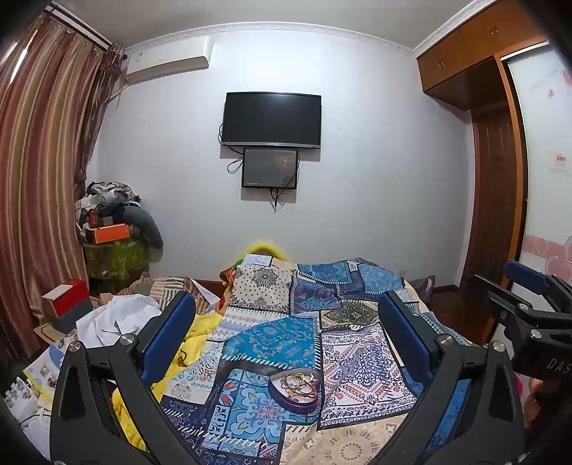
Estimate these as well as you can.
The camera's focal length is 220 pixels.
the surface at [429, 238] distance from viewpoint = 1.8 m
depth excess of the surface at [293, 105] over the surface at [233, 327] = 0.8 m
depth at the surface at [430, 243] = 1.8 m
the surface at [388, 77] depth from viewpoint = 1.5 m
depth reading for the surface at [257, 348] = 0.4 m
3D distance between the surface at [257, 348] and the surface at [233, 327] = 0.2 m
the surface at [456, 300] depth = 1.7 m
